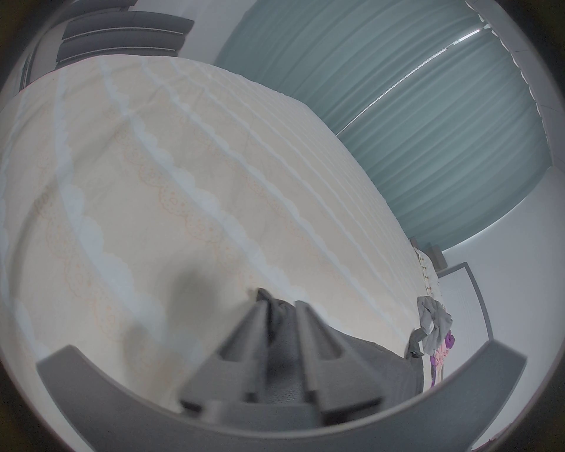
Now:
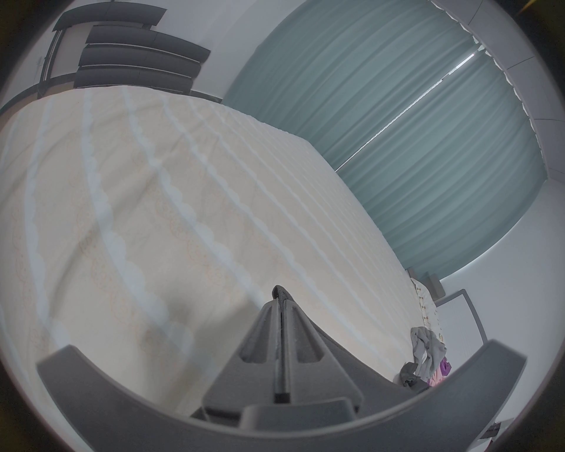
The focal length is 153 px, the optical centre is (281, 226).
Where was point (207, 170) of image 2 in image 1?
[190, 117]
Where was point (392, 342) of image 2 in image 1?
[403, 311]
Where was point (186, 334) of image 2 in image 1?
[156, 308]
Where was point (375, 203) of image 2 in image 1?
[378, 169]
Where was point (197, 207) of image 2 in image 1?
[176, 151]
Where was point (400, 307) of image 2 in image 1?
[407, 275]
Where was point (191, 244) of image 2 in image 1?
[165, 191]
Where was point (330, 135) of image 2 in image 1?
[329, 98]
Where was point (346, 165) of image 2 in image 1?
[348, 129]
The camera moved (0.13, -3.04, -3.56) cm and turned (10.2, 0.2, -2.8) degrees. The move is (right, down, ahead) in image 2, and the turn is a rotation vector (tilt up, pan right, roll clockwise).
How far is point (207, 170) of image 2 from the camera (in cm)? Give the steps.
Same point in image 1: (190, 117)
Lens distortion: too large to triangulate
Depth by eye ≈ 20.5 cm
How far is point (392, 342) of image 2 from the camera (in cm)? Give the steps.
Same point in image 1: (403, 311)
Lens distortion: too large to triangulate
Depth by eye ≈ 28.1 cm
